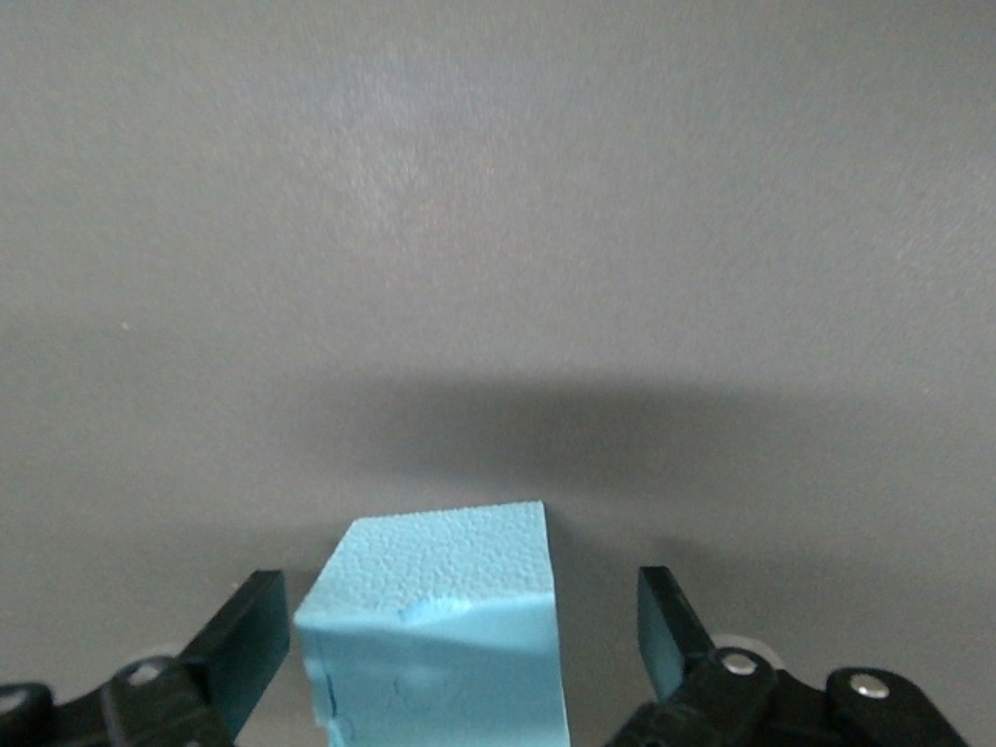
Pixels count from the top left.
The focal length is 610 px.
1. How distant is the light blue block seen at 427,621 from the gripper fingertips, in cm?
Approx. 4 centimeters
